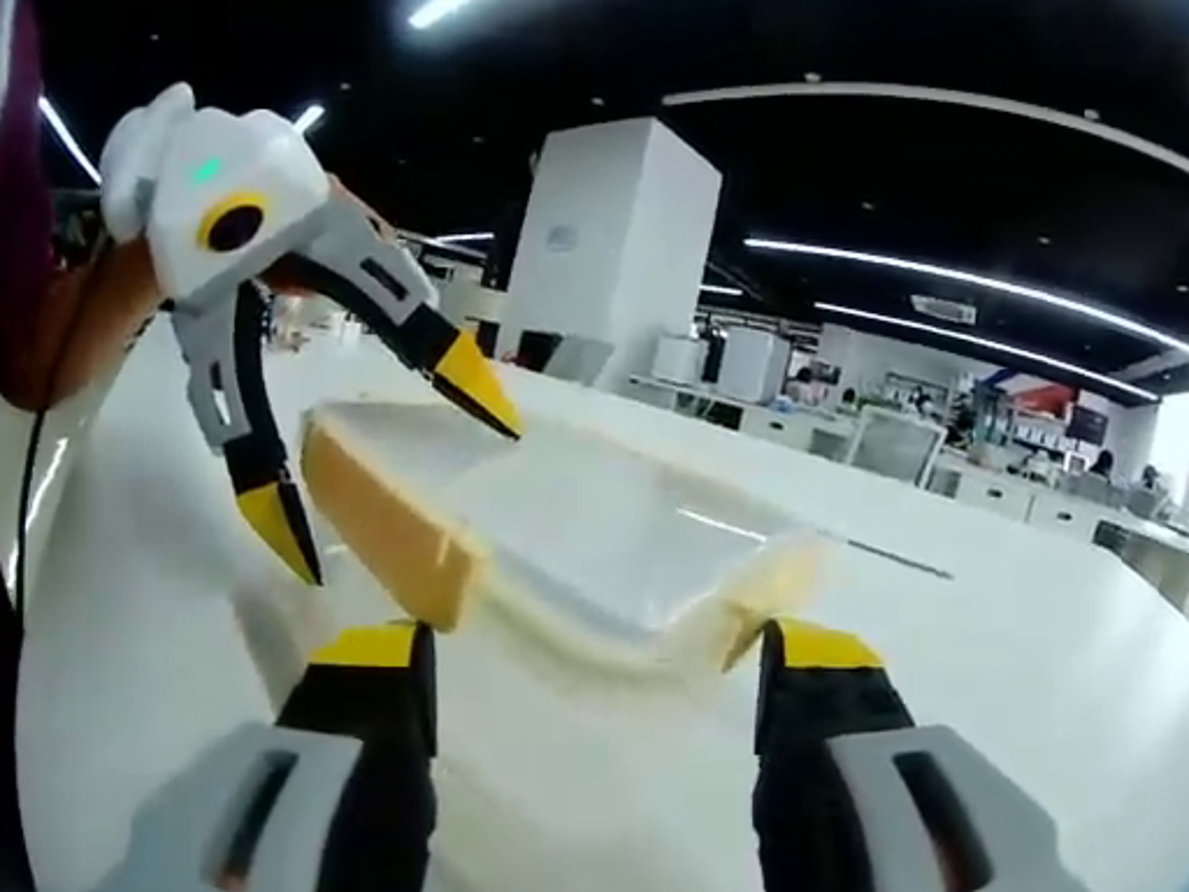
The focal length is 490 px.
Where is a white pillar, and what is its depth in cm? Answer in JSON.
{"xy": [623, 203], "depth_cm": 314.3}
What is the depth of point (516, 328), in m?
3.734
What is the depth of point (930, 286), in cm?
459.3
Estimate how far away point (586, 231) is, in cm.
333.3
